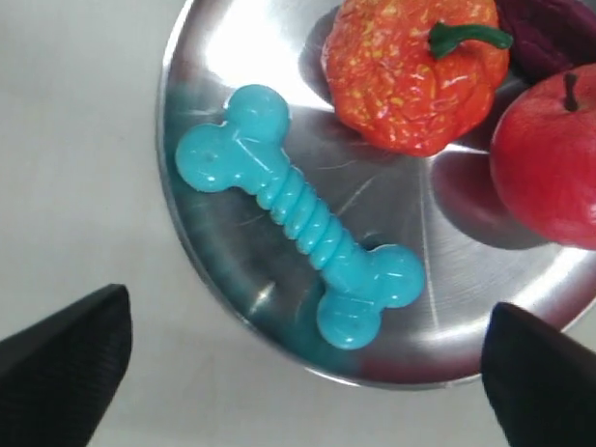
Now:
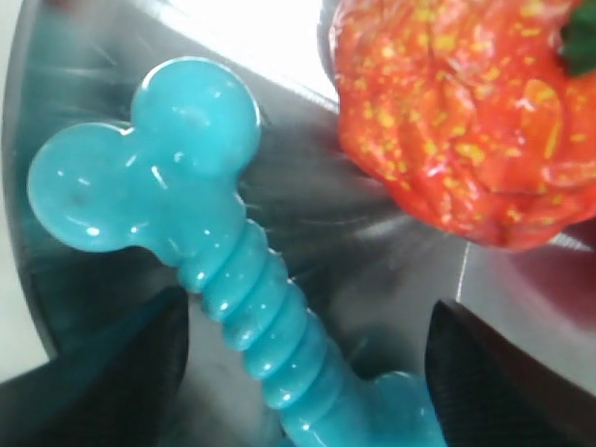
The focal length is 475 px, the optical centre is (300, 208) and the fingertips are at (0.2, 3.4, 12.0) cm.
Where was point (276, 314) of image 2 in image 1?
[312, 213]
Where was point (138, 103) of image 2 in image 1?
[227, 109]
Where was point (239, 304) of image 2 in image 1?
[291, 209]
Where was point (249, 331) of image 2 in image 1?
[298, 223]
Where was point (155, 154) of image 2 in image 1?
[239, 134]
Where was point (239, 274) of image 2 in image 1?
[289, 193]
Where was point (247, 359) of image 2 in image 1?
[299, 241]
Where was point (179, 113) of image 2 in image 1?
[250, 111]
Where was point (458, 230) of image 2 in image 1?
[400, 144]
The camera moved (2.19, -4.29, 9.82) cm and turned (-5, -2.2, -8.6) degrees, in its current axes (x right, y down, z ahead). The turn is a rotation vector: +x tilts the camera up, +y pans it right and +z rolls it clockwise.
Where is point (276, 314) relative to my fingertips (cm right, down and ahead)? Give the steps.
Same point in image 1: (312, 213)
Lens distortion: small
With the camera's turn undone = (312, 213) rotated by (5, 2.2, 8.6) degrees = (333, 175)
Shift in y = 175 − 314 = -139 px
Pixels from centre = 175 − 208 = -33 px
Depth = (focal length × move down − pixels from centre × move ahead) ÷ shift = (475 × (-4.29) − (-33) × 9.82) ÷ (-139) = (-2037.75 − (-324.06)) ÷ (-139) = -1713.69 ÷ (-139) = 12.3 cm
Right of the camera = (x − centre x) × depth ÷ focal length = (276 − 300) × 12.3 ÷ 475 = -0.6 cm
Down from the camera = (y − centre y) × depth ÷ focal length = (314 − 208) × 12.3 ÷ 475 = 2.7 cm
From the fingertips = (right, down, depth) − fingertips = (-0.6, 2.7, 12.3) − (0.2, 3.4, 12.0) = (-0.8, -0.7, 0.3) cm
Between the fingers? maybe
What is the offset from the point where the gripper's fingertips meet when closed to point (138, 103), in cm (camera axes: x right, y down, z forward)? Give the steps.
Same point in image 1: (227, 109)
Lens distortion: small
With the camera's turn undone = (227, 109) rotated by (5, 2.2, 8.6) degrees = (263, 57)
Shift in x = 263 − 138 = 125 px
Pixels from centre = 263 − 300 = -37 px
Depth = (focal length × move right − pixels from centre × move ahead) ÷ shift = (475 × 2.19 − (-37) × 9.82) ÷ 125 = (1040.25 − (-363.34)) ÷ 125 = 1403.59 ÷ 125 = 11.2 cm
Right of the camera = (x − centre x) × depth ÷ focal length = (138 − 300) × 11.2 ÷ 475 = -3.8 cm
Down from the camera = (y − centre y) × depth ÷ focal length = (103 − 208) × 11.2 ÷ 475 = -2.5 cm
From the fingertips = (right, down, depth) − fingertips = (-3.8, -2.5, 11.2) − (0.2, 3.4, 12.0) = (-4.0, -5.9, -0.8) cm
Between the fingers? no
